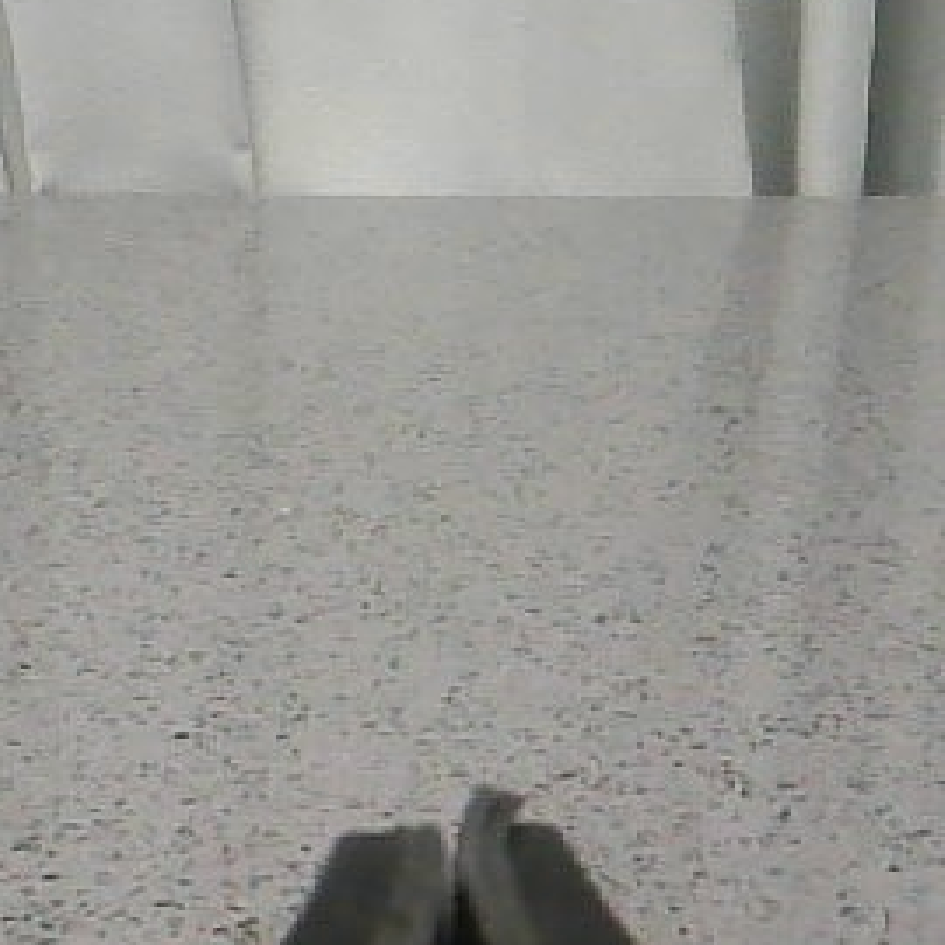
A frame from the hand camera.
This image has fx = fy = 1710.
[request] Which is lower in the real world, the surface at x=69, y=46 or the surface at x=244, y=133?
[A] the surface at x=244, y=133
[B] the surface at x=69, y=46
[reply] [A]
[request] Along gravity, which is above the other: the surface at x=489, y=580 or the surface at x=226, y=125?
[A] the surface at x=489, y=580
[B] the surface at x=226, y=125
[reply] [B]
